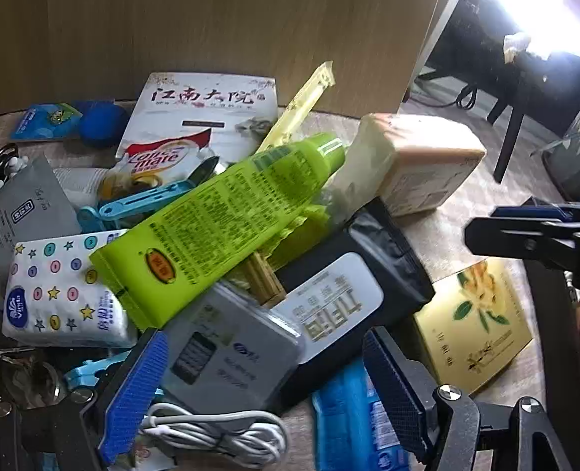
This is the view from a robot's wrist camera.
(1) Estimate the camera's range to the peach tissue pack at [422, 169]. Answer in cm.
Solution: 19.3
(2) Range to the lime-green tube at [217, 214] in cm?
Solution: 14.4
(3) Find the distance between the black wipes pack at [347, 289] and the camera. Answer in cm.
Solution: 17.8
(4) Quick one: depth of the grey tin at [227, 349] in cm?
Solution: 13.9
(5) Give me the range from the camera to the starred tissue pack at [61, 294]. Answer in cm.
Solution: 10.8
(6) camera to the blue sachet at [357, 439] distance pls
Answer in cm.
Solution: 15.9
